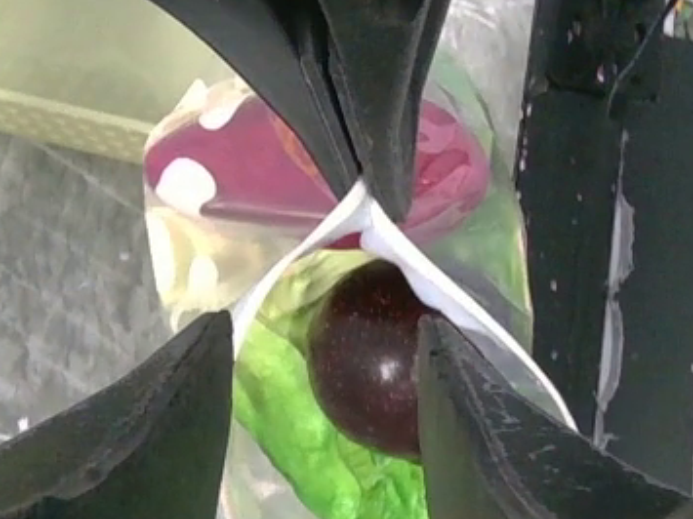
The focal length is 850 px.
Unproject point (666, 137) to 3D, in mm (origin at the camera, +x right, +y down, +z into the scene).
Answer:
(201, -77, 521)

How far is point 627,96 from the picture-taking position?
526 millimetres

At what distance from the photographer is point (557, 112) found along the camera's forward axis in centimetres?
52.9

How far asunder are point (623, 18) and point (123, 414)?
20.15 inches

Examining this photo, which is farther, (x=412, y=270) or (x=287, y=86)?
(x=412, y=270)

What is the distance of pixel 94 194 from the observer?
524mm

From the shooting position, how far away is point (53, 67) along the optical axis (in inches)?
21.58

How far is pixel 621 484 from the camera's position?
0.078 meters

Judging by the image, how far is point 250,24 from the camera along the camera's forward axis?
0.441 ft

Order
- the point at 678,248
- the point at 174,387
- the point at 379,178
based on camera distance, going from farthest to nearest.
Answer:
the point at 678,248 → the point at 379,178 → the point at 174,387

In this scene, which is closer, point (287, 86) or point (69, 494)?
point (69, 494)

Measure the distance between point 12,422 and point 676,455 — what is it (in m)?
0.374

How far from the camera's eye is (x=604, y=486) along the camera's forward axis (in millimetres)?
77

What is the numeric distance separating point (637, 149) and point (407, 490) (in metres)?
0.373

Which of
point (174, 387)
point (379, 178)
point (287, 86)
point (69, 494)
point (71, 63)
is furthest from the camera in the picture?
point (71, 63)

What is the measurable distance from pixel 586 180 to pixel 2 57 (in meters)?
0.385

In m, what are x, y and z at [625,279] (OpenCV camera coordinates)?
(0.165, 0.012, 0.495)

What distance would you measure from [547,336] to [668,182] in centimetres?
12.5

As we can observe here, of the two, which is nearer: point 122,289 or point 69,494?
point 69,494

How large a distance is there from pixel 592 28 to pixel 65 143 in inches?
13.40

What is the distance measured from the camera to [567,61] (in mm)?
532

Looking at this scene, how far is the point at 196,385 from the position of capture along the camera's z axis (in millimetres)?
115

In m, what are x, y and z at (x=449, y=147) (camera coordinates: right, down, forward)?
(0.026, -0.028, 0.210)
